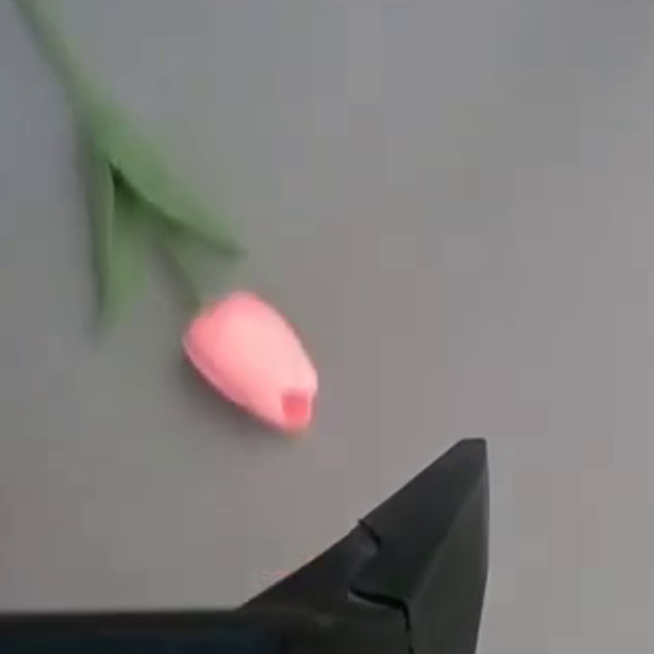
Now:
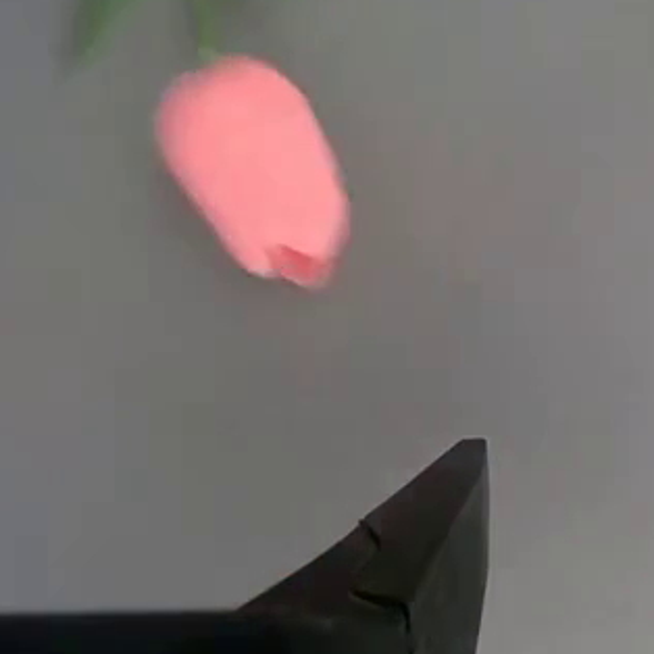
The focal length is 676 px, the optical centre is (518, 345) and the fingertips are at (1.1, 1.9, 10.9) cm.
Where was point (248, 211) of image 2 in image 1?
[264, 372]
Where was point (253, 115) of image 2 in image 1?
[255, 317]
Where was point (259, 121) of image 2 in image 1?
[260, 320]
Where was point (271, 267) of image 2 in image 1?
[282, 408]
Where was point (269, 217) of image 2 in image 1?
[279, 372]
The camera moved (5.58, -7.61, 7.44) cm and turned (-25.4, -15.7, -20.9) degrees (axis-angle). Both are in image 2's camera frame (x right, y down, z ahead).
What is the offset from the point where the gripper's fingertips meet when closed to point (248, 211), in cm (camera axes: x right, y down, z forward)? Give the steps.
In image 1: (264, 372)
Lens distortion: small
Without the rotation = (264, 372) rotated by (25.4, 15.7, 20.9) degrees = (507, 3)
Disparity in x = 507 - 248 = 259 px
Pixels from centre = 507 - 518 = -11 px
Depth = (focal length · move right - pixels from centre · move ahead) / disparity = (676 · 5.58 - (-11) · 7.44) / 259 = (3772.08 - (-81.84)) / 259 = 3853.92 / 259 = 14.9 cm
Right of the camera = (x - centre x) · depth / focal length = (248 - 518) · 14.9 / 676 = -6.0 cm
Down from the camera = (y - centre y) · depth / focal length = (211 - 345) · 14.9 / 676 = -3.0 cm
Offset = (right, down, depth) - fingertips = (-6.0, -3.0, 14.9) - (1.1, 1.9, 10.9) = (-7.1, -4.9, 4.0) cm
Would closing now pinch that exact spot? no
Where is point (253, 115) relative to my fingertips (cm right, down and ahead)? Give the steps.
In image 1: (255, 317)
Lens distortion: small
Without the rotation = (255, 317) rotated by (25.4, 15.7, 20.9) degrees = (515, -64)
Disparity in x = 515 - 253 = 262 px
Pixels from centre = 515 - 518 = -3 px
Depth = (focal length · move right - pixels from centre · move ahead) / disparity = (676 · 5.58 - (-3) · 7.44) / 262 = (3772.08 - (-22.32)) / 262 = 3794.4 / 262 = 14.5 cm
Right of the camera = (x - centre x) · depth / focal length = (253 - 518) · 14.5 / 676 = -5.7 cm
Down from the camera = (y - centre y) · depth / focal length = (115 - 345) · 14.5 / 676 = -4.9 cm
Offset = (right, down, depth) - fingertips = (-5.7, -4.9, 14.5) - (1.1, 1.9, 10.9) = (-6.8, -6.8, 3.6) cm
Would closing now pinch that exact spot? no
